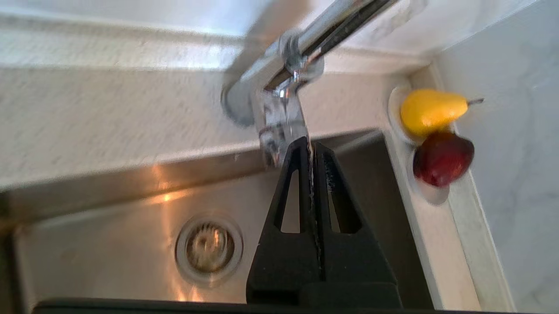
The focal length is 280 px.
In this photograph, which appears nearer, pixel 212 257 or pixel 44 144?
pixel 44 144

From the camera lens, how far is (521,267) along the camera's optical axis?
0.44 m

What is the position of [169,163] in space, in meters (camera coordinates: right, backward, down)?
(-0.108, -0.279, 0.003)

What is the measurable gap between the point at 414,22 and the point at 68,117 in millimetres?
391

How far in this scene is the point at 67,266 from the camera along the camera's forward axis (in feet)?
1.21

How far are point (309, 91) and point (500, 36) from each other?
30.5 centimetres

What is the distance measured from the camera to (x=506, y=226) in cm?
45.0

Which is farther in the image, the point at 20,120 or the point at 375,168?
the point at 375,168

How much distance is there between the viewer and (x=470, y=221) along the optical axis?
480 mm

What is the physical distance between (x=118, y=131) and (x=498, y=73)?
0.52 metres

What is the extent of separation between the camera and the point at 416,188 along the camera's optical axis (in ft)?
1.51

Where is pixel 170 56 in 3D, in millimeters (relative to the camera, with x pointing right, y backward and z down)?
(-106, -276, -101)

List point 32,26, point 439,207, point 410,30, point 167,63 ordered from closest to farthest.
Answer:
point 32,26, point 167,63, point 410,30, point 439,207

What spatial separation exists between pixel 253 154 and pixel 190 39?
0.15 m

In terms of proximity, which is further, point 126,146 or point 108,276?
point 108,276

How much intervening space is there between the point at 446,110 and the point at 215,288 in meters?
0.46

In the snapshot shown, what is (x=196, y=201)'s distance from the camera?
0.48 meters

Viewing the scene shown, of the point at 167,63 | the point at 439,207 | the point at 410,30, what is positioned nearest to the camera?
the point at 167,63

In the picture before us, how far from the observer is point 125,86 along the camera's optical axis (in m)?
0.26

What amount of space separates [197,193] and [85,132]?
0.26m

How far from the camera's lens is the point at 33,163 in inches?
8.37

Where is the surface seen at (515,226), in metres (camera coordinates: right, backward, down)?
(0.371, -0.440, 0.103)

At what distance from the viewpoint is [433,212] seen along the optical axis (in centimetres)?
47.1
